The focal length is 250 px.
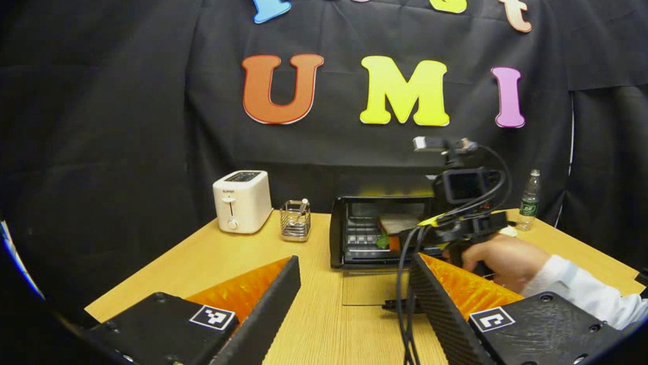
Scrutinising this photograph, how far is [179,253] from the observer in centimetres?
49.6

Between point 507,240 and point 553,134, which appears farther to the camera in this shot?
point 553,134

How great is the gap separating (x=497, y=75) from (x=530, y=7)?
58.2 cm

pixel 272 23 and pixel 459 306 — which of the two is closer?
pixel 459 306

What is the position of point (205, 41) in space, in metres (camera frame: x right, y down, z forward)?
(-0.507, -0.609, 0.767)

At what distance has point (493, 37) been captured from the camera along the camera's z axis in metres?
0.692

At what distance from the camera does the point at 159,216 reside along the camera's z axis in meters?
0.744

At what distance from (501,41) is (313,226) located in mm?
1118

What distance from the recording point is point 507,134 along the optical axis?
2.481 feet

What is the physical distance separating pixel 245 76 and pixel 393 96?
55.1 cm

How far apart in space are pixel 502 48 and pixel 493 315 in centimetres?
116.4

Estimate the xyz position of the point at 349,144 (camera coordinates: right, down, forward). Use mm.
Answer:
(85, -146, 828)

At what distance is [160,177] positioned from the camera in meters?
0.742

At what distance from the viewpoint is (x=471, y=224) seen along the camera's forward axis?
250mm

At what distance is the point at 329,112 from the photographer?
0.821 metres

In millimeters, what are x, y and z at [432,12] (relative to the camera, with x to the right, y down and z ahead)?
(419, -779, 719)

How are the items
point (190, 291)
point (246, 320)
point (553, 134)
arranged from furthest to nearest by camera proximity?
point (553, 134) → point (190, 291) → point (246, 320)

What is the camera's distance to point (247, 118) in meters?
0.840

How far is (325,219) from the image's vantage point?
765mm

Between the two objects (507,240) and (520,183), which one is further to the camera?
(520,183)

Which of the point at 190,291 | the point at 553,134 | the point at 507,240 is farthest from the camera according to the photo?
the point at 553,134

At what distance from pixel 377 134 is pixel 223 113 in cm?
56.7

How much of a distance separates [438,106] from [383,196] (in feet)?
1.878
